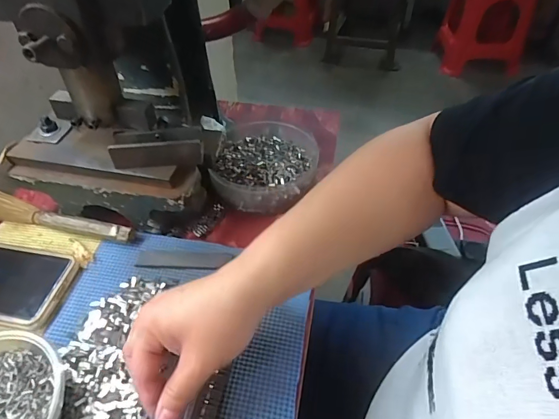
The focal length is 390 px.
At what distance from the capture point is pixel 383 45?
2281 mm

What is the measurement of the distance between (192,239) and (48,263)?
146mm

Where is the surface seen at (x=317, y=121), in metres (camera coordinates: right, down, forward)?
(0.058, -0.138, 0.598)

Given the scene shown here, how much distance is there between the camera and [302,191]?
1.504 ft

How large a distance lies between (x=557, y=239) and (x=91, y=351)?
0.347 metres

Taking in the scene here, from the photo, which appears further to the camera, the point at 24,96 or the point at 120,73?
the point at 24,96

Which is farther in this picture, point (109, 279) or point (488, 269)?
point (109, 279)

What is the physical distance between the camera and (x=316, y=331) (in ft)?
1.667

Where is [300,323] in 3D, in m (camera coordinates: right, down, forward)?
(0.018, 0.102, 0.372)

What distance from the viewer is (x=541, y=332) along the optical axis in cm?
20.6

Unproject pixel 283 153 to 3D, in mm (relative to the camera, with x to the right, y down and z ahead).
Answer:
(4, -76, 514)

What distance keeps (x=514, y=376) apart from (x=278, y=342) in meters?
0.194

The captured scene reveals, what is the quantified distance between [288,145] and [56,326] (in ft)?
1.090

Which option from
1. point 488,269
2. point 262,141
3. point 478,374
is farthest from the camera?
point 262,141

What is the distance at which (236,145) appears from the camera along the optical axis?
0.530 m

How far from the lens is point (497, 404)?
0.210 m

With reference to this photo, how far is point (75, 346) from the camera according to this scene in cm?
34.8

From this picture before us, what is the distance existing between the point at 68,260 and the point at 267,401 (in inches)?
9.44

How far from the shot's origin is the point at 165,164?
1.303 ft

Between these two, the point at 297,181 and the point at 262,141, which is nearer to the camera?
the point at 297,181

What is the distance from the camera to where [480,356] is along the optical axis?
22.4 cm

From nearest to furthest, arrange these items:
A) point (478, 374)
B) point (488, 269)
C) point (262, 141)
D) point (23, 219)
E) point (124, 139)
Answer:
1. point (478, 374)
2. point (488, 269)
3. point (124, 139)
4. point (23, 219)
5. point (262, 141)
